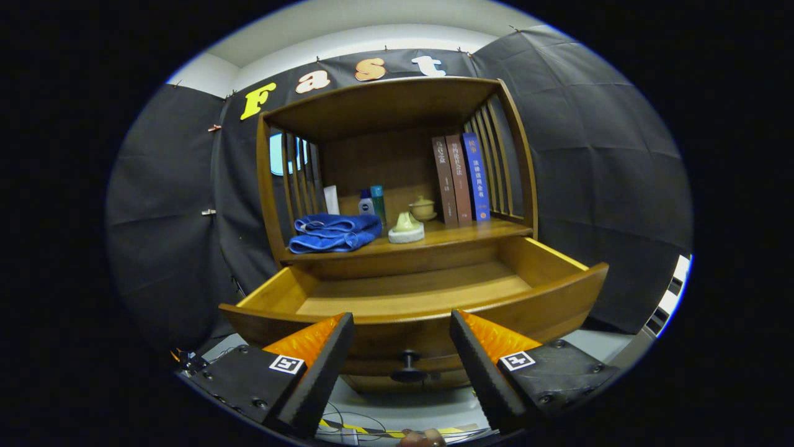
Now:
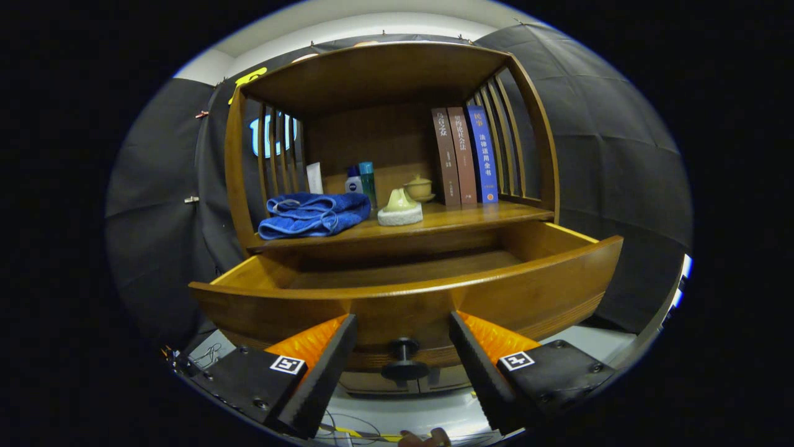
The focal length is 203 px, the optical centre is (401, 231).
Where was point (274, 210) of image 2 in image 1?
[302, 229]
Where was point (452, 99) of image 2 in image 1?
[451, 123]
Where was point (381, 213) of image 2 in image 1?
[390, 233]
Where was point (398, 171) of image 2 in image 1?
[404, 192]
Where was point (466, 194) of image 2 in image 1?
[462, 213]
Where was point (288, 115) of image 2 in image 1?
[305, 140]
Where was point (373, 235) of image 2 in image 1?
[385, 251]
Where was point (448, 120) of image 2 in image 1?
[446, 148]
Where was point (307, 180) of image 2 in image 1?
[325, 200]
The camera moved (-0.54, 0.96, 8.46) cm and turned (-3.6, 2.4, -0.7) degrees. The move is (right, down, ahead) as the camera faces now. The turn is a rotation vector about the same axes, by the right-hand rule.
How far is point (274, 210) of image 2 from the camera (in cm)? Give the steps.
Match in image 1: (302, 229)
Lens distortion: too large to triangulate
Depth by eye ≈ 32.1 cm
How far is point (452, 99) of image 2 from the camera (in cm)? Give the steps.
Match in image 1: (451, 123)
Lens distortion: too large to triangulate
Depth by eye ≈ 48.6 cm
